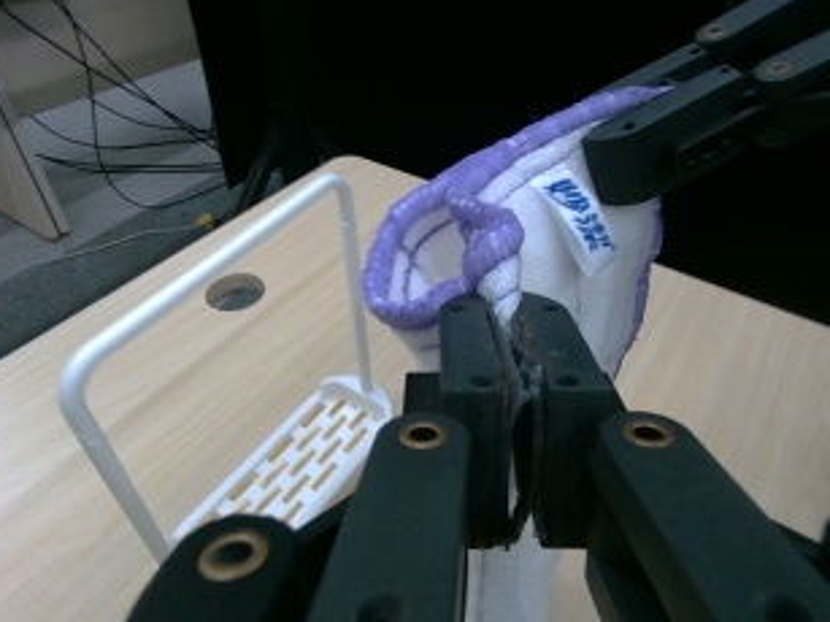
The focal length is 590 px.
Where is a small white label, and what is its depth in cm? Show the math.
Pixel: (571, 201)
Endpoints: (552, 170), (606, 263)
Apparent size = √((606 - 552)² + (263 - 170)²) = 108 px
True size ≈ 2.7 cm
Depth = focal length · true size / apparent size = 590 · 2.7 / 108 = 14.8 cm
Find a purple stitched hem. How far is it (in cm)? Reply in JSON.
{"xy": [487, 223], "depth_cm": 13.2}
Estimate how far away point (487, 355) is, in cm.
8.5
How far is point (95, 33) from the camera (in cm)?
139.4
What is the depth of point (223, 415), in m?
0.406
